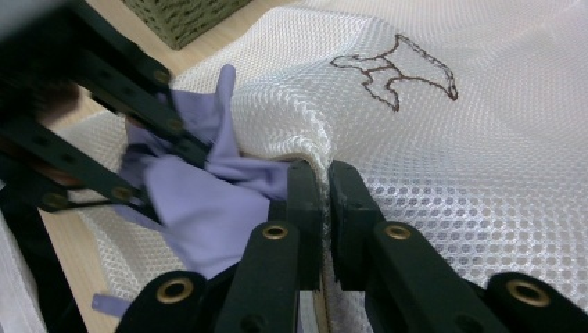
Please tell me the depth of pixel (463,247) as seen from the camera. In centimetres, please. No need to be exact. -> 10
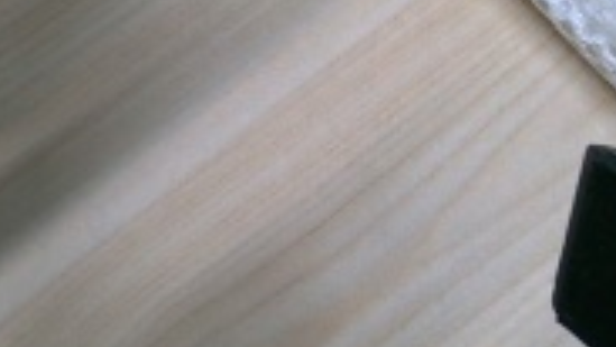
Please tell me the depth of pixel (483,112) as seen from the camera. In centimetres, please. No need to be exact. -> 16
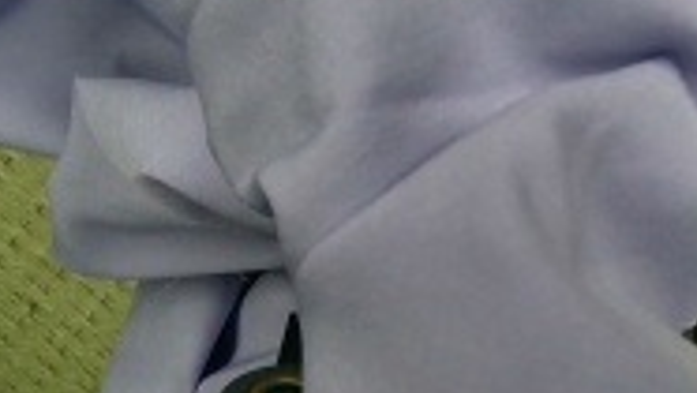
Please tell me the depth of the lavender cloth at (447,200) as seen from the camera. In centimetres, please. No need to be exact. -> 8
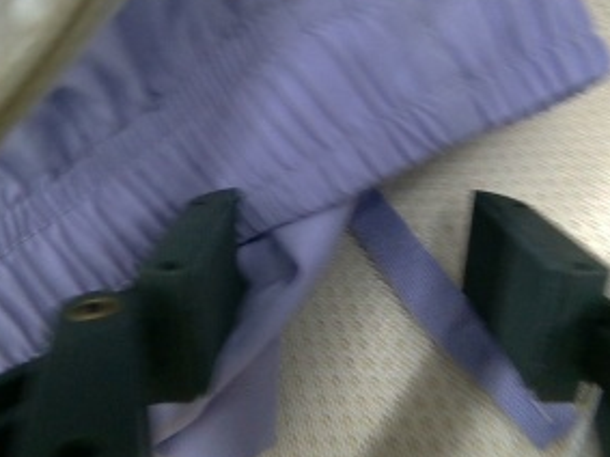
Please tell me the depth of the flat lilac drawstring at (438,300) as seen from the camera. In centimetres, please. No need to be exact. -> 11
